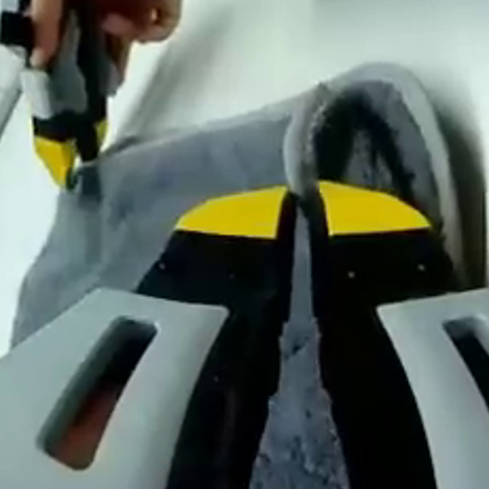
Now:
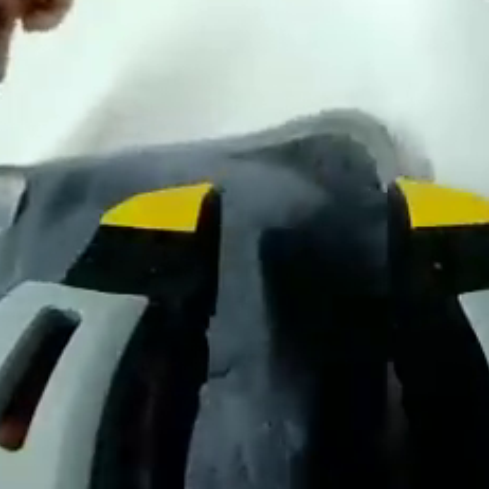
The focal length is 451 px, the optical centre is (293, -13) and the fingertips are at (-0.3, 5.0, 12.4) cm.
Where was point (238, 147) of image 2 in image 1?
[292, 112]
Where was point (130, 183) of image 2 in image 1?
[205, 172]
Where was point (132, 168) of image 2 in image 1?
[202, 146]
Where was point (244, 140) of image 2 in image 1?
[297, 104]
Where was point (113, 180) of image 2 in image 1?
[191, 167]
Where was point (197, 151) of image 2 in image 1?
[259, 123]
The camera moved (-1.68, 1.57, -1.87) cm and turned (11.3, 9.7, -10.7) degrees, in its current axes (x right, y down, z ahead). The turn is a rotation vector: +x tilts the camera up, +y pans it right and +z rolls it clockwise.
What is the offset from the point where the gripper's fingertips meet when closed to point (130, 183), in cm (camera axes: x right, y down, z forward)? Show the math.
In image 1: (205, 172)
Lens distortion: too large to triangulate
Depth ~ 19.5 cm
Right of the camera ~ -8.0 cm
Down from the camera ~ 9.6 cm
Offset = (right, down, depth) - fingertips = (-8.0, 9.6, 19.5) - (-0.3, 5.0, 12.4) = (-7.7, 4.6, 7.1) cm
If I closed now, would that point be between the fingertips? no
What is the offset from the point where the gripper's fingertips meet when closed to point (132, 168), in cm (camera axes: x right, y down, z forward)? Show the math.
In image 1: (202, 146)
Lens distortion: too large to triangulate
Depth ~ 20.5 cm
Right of the camera ~ -8.2 cm
Down from the camera ~ 9.2 cm
Offset = (right, down, depth) - fingertips = (-8.2, 9.2, 20.5) - (-0.3, 5.0, 12.4) = (-7.9, 4.2, 8.1) cm
If I closed now, would that point be between the fingertips? no
